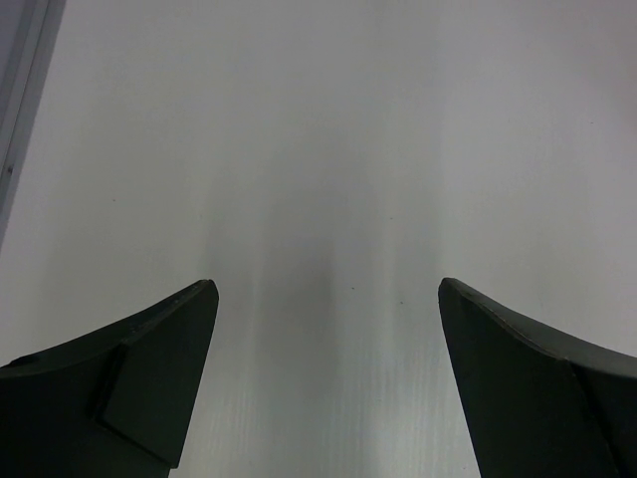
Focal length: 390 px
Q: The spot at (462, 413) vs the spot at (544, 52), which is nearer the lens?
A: the spot at (462, 413)
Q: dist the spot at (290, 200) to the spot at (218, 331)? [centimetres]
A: 9.5 cm
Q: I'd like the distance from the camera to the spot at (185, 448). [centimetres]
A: 22.6 cm
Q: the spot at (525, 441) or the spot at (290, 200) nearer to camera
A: the spot at (525, 441)
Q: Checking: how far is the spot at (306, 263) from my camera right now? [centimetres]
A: 24.8 cm
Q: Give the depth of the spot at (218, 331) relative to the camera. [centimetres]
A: 24.1 cm
